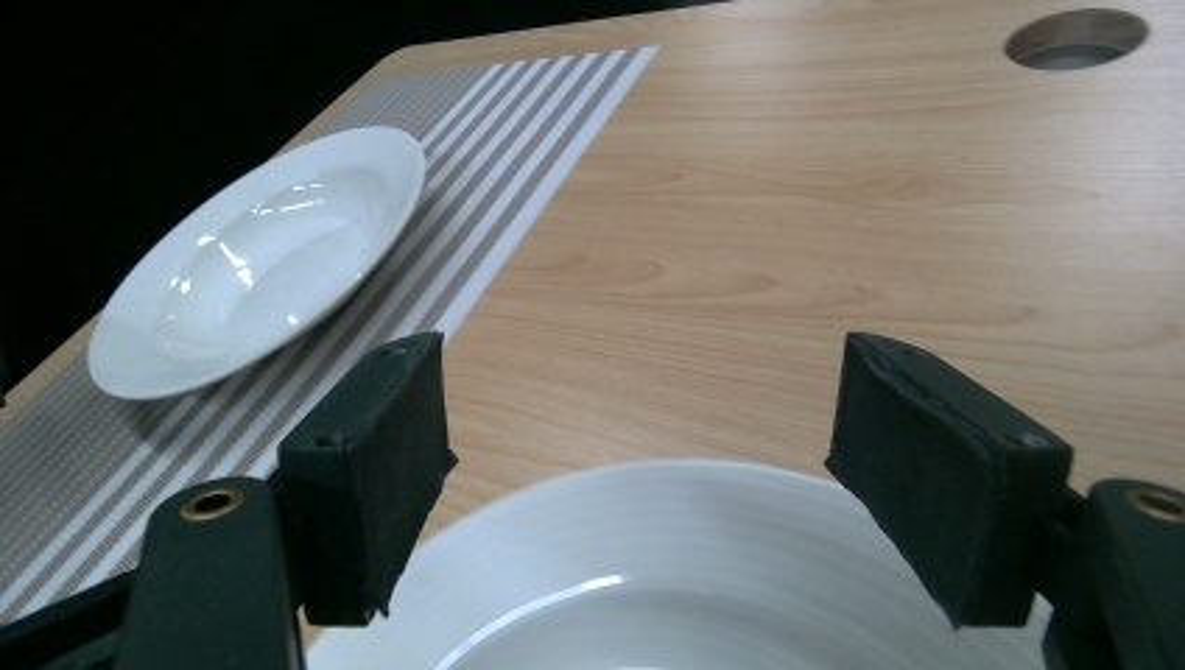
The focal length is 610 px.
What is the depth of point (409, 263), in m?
0.336
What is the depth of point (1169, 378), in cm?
16.5
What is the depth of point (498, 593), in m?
0.145
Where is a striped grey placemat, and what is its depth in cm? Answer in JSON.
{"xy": [85, 459], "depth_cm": 33.0}
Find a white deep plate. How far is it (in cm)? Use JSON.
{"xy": [258, 258], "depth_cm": 38.8}
